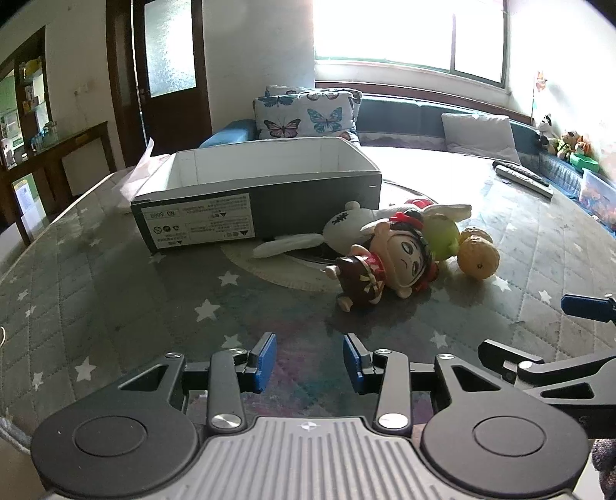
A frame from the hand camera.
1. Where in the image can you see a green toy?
(445, 239)
